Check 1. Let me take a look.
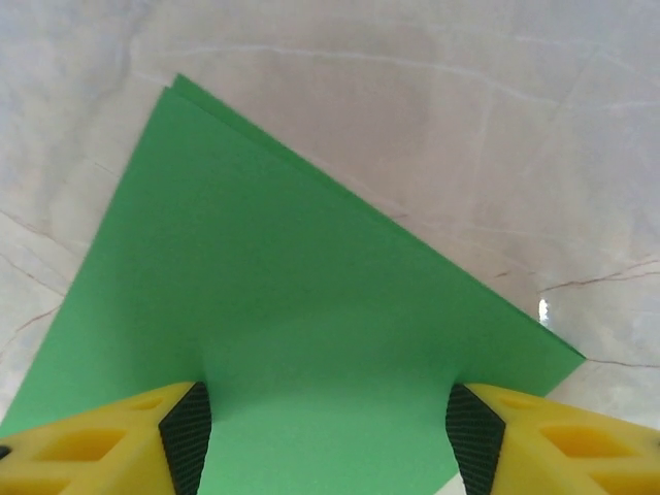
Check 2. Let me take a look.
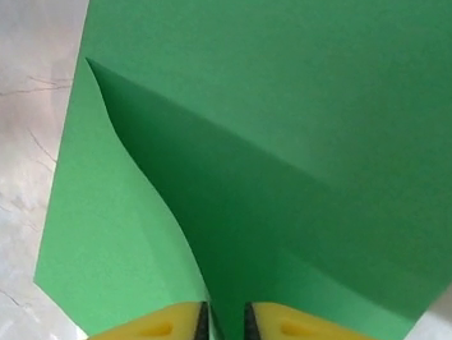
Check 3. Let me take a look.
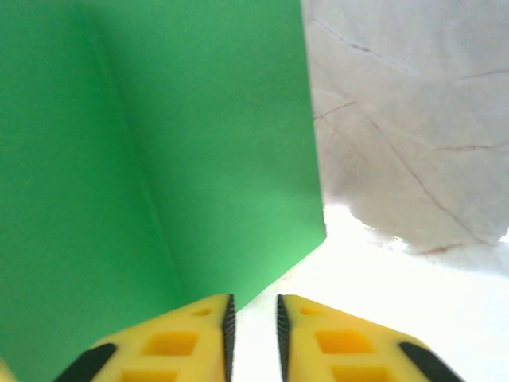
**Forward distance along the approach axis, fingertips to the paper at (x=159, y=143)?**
6.6 cm

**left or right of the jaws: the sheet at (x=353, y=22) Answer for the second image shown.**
right

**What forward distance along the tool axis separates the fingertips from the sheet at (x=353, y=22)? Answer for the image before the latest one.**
1.9 cm

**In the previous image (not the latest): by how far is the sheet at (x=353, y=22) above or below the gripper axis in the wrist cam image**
up 5.2 cm

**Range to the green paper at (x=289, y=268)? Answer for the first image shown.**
8.2 cm

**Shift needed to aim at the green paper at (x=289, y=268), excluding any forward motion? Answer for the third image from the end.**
left 0.9 cm / up 3.3 cm

